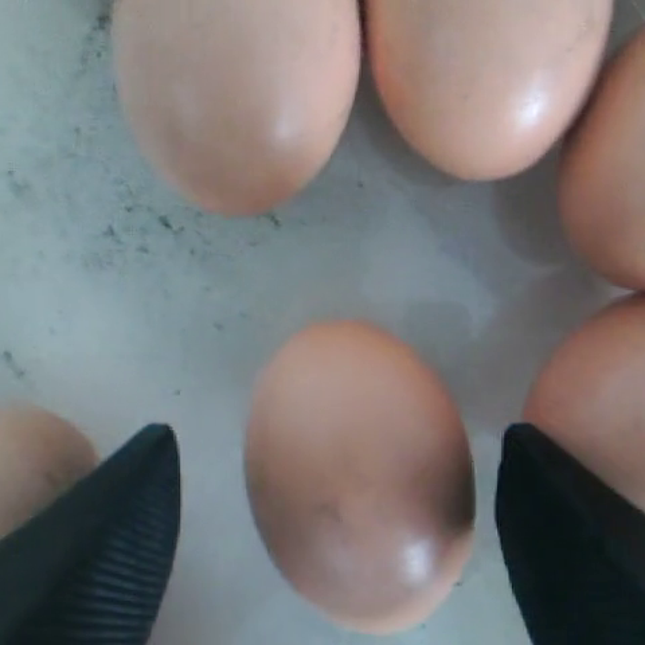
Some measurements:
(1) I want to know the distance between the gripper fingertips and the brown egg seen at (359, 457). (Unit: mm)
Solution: 10 mm in a straight line.
